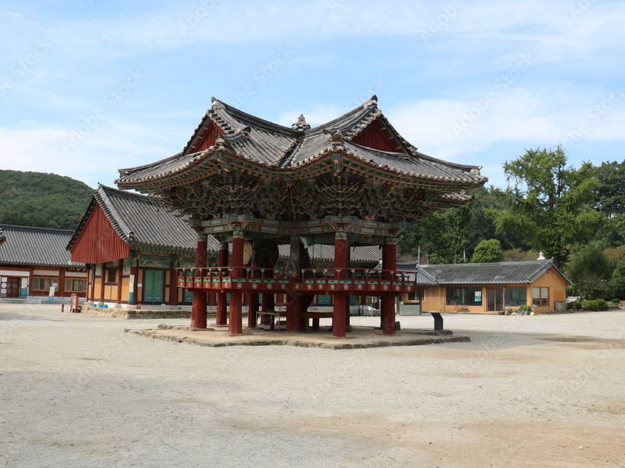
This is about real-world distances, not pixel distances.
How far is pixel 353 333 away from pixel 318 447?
504 inches

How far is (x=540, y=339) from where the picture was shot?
19.6 m

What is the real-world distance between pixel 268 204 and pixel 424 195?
17.5 feet

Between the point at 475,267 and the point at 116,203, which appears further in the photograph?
the point at 475,267

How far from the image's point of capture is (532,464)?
17.0ft

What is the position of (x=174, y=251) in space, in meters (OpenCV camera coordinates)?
(-8.71, 1.12, 34.16)

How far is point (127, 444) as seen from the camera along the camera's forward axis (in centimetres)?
548

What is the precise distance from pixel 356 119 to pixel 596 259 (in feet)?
133

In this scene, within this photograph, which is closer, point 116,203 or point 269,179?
point 269,179

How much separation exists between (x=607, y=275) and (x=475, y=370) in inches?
1803

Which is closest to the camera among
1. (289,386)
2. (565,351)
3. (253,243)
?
(289,386)

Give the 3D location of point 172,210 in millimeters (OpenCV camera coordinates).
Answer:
(-5223, -881, 20161)

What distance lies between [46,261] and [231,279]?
1557 inches

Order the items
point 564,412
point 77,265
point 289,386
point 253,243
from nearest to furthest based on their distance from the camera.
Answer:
1. point 564,412
2. point 289,386
3. point 253,243
4. point 77,265

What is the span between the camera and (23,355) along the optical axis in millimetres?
12092

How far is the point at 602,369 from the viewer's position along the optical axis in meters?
11.6

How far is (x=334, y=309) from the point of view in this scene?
16.4m

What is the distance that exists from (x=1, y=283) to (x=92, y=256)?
1653cm

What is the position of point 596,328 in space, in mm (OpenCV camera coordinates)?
(12798, 4273, 25081)

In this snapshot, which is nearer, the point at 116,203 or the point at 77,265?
the point at 116,203

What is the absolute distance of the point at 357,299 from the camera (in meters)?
48.5

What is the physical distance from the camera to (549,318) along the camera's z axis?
36.4 meters

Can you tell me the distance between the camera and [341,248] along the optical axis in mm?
16446
